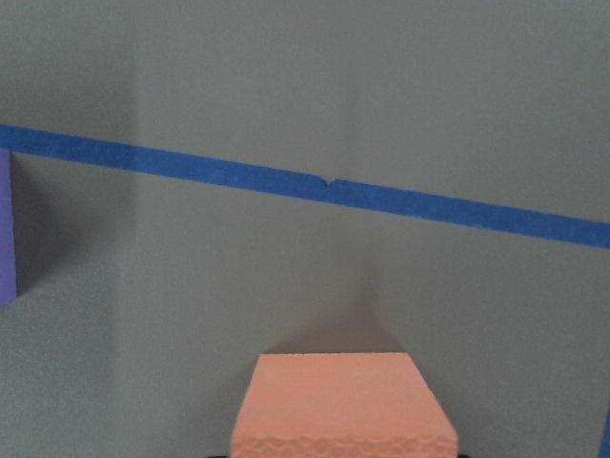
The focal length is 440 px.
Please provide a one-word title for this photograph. Workspace
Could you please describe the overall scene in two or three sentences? A plain grey surface is crossed by a strip of blue tape that slopes gently downward from left to right. A salmon-orange block stands at the bottom of the view, and part of a purple object is visible at the left edge. Another bit of blue appears at the lower right edge.
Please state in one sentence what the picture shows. The picture shows a salmon-orange block and part of a purple object on a grey surface marked with blue tape.
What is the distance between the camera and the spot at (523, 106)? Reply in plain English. It's roughly 17.0 cm from the lens.
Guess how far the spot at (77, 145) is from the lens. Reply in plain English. It's roughly 17.3 cm from the lens.
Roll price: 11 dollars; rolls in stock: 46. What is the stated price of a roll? 11 dollars
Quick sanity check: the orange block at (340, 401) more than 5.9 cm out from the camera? Yes.
